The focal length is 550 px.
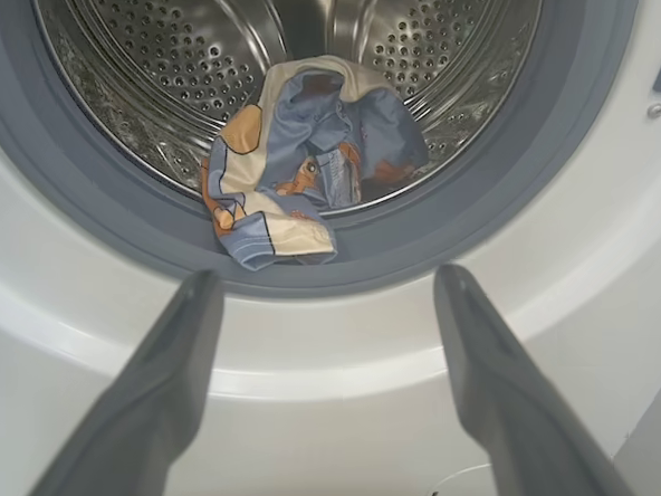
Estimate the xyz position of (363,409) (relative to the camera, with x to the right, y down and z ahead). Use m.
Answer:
(0.024, 0.116, 0.397)

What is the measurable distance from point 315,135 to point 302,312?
0.484ft

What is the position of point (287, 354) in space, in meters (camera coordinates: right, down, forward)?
(-0.029, 0.074, 0.383)

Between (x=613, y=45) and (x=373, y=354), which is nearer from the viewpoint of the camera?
(x=613, y=45)

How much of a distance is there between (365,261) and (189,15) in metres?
0.410

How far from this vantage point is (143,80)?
0.631 metres

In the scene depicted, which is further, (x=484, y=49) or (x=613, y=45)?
(x=484, y=49)

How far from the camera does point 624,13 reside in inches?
10.18

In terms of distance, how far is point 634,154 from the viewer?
12.22 inches

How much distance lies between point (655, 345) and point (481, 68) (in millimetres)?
362

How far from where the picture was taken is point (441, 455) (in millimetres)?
443

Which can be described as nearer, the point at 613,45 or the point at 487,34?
the point at 613,45

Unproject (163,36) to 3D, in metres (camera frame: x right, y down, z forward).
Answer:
(-0.188, -0.239, 0.609)

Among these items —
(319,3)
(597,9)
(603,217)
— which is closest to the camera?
(597,9)

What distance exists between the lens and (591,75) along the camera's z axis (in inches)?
10.91

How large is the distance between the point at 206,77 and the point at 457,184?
0.398 meters

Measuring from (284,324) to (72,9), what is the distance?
1.479 ft

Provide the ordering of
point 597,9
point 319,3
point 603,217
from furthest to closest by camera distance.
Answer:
point 319,3
point 603,217
point 597,9

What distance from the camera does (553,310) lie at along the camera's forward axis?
0.359 meters

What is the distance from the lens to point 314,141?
43.1 cm

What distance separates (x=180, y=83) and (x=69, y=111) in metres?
0.328

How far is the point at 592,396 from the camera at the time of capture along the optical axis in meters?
0.411

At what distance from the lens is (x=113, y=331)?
1.174ft
